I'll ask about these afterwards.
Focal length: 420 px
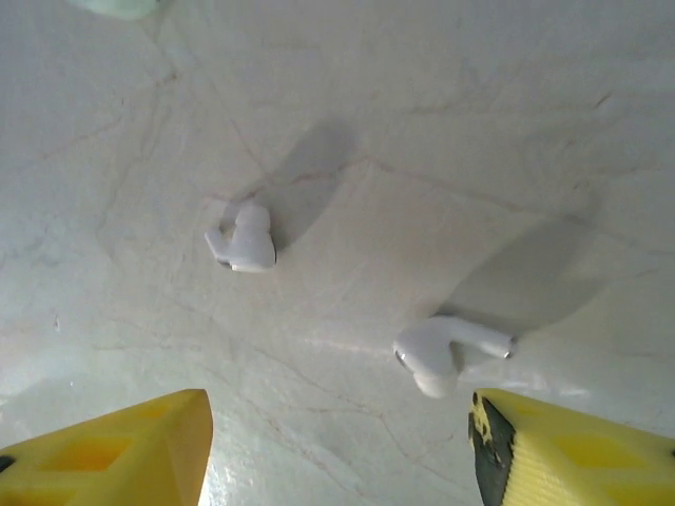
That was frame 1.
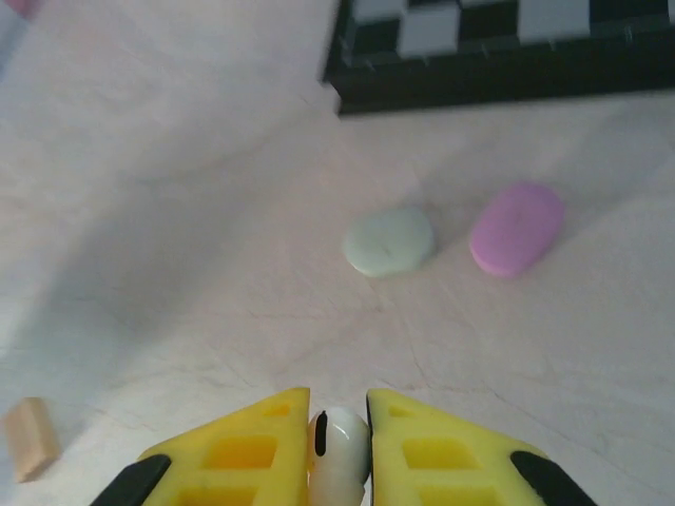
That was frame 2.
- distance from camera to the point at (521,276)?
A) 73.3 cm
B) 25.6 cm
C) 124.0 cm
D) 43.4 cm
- B
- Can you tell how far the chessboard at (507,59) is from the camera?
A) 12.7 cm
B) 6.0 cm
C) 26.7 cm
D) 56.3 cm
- C
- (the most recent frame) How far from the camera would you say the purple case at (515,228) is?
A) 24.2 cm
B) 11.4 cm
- A
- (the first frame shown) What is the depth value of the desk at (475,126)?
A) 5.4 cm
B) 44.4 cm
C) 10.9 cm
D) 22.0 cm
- C
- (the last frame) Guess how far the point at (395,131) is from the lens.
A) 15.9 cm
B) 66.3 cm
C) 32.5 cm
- C
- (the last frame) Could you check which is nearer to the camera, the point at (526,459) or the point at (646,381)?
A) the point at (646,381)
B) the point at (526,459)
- B
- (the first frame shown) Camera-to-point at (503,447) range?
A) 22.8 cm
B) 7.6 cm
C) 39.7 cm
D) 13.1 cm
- B
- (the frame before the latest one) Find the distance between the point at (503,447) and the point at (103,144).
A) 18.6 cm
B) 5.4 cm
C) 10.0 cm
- A
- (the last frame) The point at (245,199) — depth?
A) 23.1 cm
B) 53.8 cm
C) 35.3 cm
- C
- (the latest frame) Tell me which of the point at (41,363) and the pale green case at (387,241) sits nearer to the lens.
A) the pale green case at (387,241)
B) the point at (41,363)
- A
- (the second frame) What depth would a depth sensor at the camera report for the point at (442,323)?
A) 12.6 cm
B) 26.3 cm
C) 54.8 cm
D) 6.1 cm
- B
